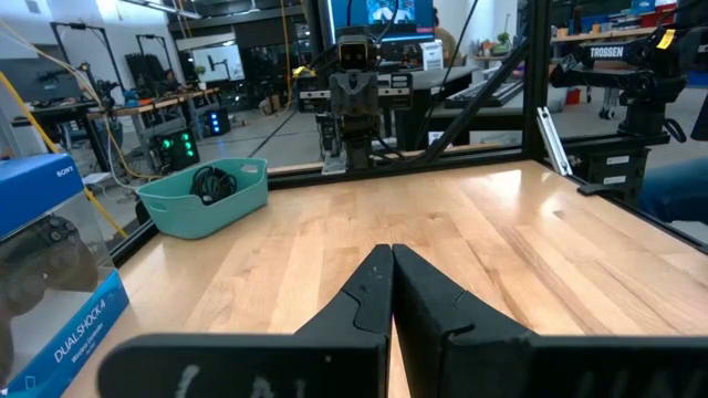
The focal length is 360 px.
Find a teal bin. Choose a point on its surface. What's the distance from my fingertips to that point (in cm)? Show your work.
Where the fingertips would meet: pixel (390, 265), depth ~ 11.0 cm
Teal bin: pixel (188, 220), depth ~ 54.9 cm
Forward = object depth - fingertip depth = 54.9 - 11.0 = 43.9 cm
Right of the fingertips ~ -26.9 cm
Down from the fingertips ~ 0.9 cm
Total distance = sqrt(forward**2 + right**2 + down**2) = sqrt(43.9**2 + (-26.9)**2 + 0.9**2) = 51.5 cm
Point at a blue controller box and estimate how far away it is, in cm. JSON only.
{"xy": [62, 292], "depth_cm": 32.7}
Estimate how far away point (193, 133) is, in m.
4.729
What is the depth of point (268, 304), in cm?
39.0
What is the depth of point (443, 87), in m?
1.024
